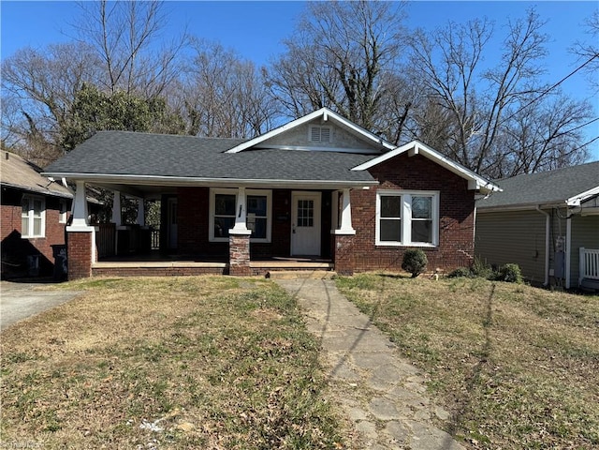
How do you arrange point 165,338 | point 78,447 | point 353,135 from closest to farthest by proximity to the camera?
1. point 78,447
2. point 165,338
3. point 353,135

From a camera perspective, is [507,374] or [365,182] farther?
[365,182]

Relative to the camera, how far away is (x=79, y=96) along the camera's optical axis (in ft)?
65.9

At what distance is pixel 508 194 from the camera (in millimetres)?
17094

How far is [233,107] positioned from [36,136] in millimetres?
13236

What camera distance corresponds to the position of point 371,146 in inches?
549

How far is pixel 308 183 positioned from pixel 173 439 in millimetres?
8503

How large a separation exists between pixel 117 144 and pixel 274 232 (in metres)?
5.59

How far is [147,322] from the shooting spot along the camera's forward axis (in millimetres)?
6293

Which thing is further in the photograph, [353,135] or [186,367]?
[353,135]

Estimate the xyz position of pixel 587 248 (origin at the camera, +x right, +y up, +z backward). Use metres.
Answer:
(9.10, -0.75, -13.19)

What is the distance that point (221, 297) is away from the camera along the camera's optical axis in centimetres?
830

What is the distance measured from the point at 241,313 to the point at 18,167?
557 inches

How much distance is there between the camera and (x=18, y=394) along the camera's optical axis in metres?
3.75

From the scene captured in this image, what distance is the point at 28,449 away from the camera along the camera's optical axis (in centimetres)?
291

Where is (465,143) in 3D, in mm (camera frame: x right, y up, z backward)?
(11759, 5730, -29516)

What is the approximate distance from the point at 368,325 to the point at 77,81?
88.3 feet

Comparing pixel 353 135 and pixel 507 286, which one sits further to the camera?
pixel 353 135

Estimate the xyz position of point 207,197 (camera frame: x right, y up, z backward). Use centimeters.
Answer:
(-299, 90, -1352)

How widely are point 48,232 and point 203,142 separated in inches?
299

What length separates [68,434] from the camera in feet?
10.2

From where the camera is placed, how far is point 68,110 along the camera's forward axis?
25547 mm

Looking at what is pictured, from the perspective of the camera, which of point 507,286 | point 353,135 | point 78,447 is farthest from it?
point 353,135
